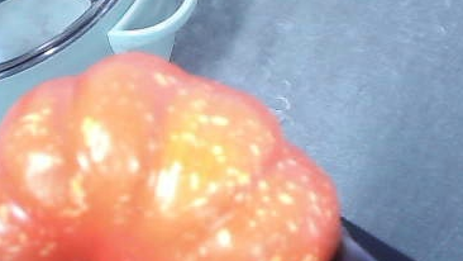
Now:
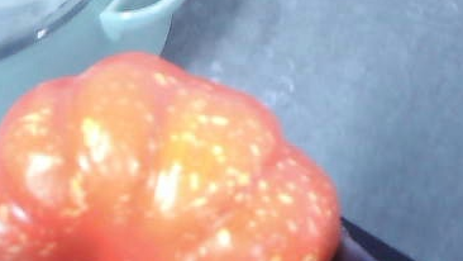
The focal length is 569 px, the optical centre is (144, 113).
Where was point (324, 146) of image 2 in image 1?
[319, 161]
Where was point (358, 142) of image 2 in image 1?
[352, 157]
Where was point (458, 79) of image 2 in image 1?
[446, 98]
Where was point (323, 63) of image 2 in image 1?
[318, 83]
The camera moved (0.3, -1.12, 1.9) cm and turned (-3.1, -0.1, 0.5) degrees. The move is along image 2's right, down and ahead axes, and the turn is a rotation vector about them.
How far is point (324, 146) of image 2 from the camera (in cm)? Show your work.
In image 1: (319, 161)
Lens distortion: small
Without the rotation = (319, 161) rotated by (3.1, 0.1, -0.5) degrees = (320, 129)
Shift in y = 129 − 146 = -17 px
Pixels from centre = 129 − 113 = 16 px
Depth = (focal length × move down − pixels from centre × move ahead) ÷ shift = (569 × (-1.12) − 16 × 1.9) ÷ (-17) = (-637.28 − 30.4) ÷ (-17) = -667.68 ÷ (-17) = 39.3 cm
